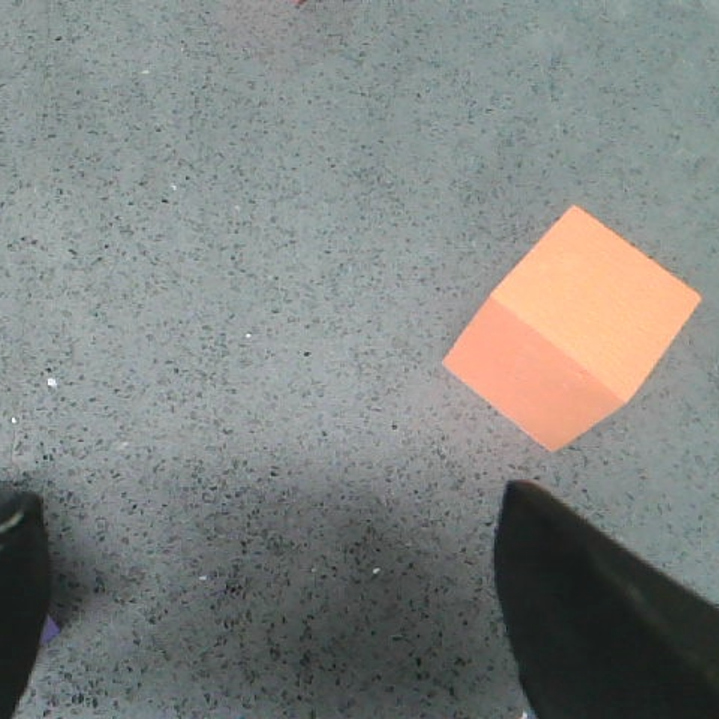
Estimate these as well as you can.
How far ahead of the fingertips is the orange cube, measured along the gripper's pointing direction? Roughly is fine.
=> In the pointing direction, the distance still to close between the jaws and the orange cube is 16 cm.
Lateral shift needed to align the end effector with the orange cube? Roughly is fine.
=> Measured left/right from the fingertips, the orange cube sits 11 cm right.
